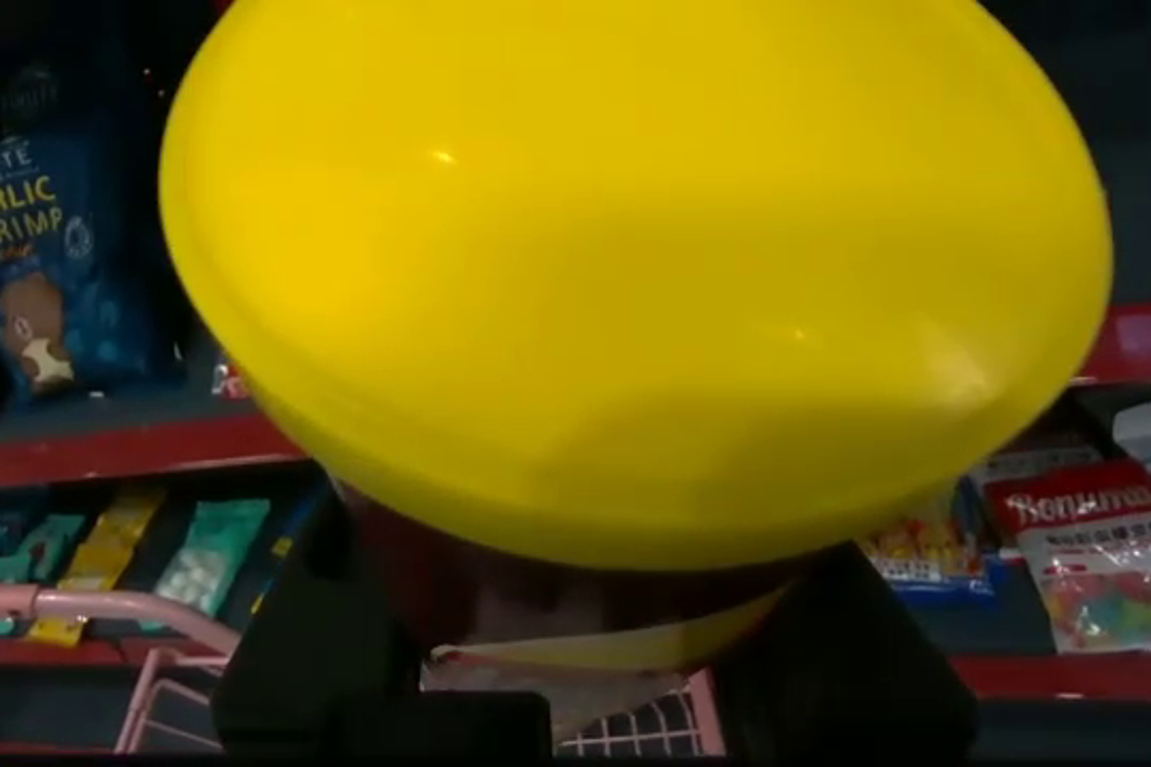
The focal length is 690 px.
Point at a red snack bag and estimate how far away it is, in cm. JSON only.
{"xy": [1083, 514], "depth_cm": 60.5}
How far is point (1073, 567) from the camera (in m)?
0.590
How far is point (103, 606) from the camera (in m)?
0.516
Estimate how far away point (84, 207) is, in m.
0.569
